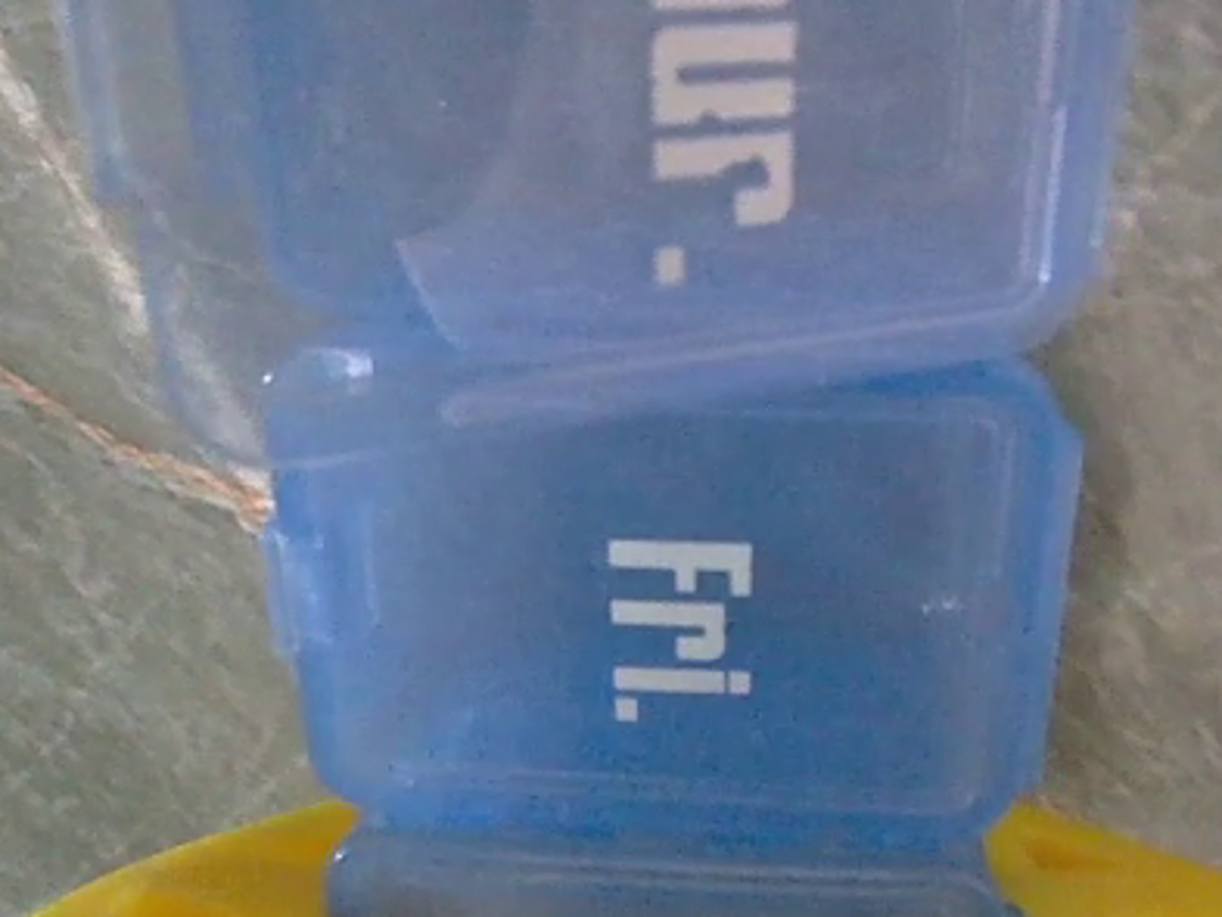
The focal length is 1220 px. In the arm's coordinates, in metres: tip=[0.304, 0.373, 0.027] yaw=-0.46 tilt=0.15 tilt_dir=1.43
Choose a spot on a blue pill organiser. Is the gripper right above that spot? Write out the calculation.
Blue pill organiser: at (673, 598)
Spot straight below the gripper: (708, 804)
Error right in the image ≈ -0.001 m
Error up in the image ≈ 0.033 m
Image right, in the arm's axes = (cos(yaw), sin(yaw)) = (cos(-0.46), sin(-0.46)) = (0.896, -0.444)
Image up, in the arm's axes = (-sin(yaw), cos(yaw)) = (0.444, 0.896)
Move = error right × image right + error up × image up = -0.001 × (0.896, -0.444) + 0.033 × (0.444, 0.896) = (0.014, 0.030) m
New position = tip + move = (0.304, 0.373) + (0.014, 0.030) = (0.318, 0.403) m
Distance to move = √(0.014² + 0.030²) = 0.033 m
Lined up (within 0.02 m)? 0.033 ≥ 0.02, so no
